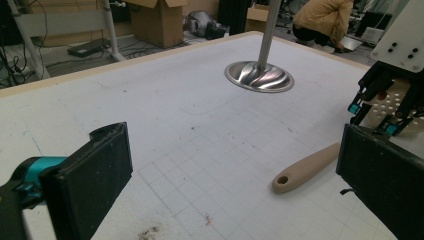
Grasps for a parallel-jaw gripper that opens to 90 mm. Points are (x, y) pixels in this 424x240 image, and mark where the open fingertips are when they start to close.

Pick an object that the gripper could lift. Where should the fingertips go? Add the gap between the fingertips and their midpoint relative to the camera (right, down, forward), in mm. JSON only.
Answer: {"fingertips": [[294, 159], [323, 184]], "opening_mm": 44, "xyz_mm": [115, 61, 260]}

